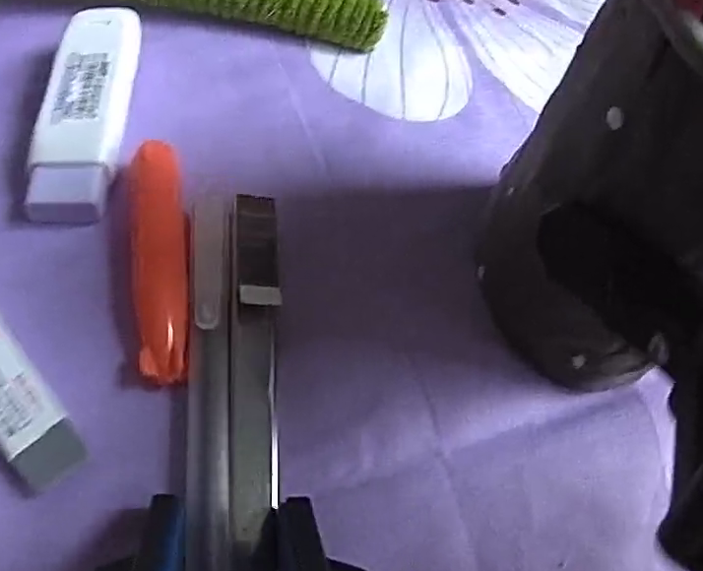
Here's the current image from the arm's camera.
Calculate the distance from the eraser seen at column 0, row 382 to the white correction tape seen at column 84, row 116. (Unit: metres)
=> 0.076
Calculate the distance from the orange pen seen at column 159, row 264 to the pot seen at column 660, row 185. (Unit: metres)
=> 0.108
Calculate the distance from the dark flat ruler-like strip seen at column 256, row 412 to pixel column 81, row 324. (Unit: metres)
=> 0.048
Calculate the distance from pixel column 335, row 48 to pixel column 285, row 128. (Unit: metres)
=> 0.048
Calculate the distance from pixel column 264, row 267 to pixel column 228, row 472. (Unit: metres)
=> 0.049
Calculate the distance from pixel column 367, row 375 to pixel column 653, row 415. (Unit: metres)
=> 0.087
